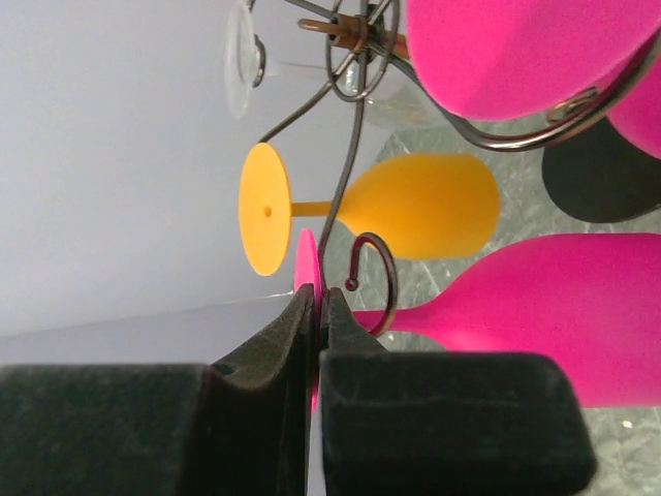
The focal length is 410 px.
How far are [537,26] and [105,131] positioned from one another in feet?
1.714

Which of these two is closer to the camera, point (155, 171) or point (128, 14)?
point (128, 14)

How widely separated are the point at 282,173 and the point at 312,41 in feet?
1.106

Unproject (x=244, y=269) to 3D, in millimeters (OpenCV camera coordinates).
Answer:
(-205, 53, 888)

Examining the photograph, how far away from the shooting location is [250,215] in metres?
0.252

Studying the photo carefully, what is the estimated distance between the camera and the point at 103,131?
484mm

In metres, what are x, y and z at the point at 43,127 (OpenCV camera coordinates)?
(-0.332, -0.132, 0.453)

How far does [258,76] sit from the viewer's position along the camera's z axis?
24.5 centimetres

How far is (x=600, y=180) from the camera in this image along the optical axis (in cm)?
37.7

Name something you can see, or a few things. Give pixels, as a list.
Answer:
- wire curl [374,296]

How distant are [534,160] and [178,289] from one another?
72.2 cm

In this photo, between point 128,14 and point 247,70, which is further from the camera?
point 128,14

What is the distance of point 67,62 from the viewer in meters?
0.402

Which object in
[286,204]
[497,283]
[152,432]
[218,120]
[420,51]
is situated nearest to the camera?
[152,432]

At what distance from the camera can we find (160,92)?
1.529 ft

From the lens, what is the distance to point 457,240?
27.7 centimetres

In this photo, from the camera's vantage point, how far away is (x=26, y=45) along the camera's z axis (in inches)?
14.88

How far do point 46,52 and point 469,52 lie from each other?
1.480 ft
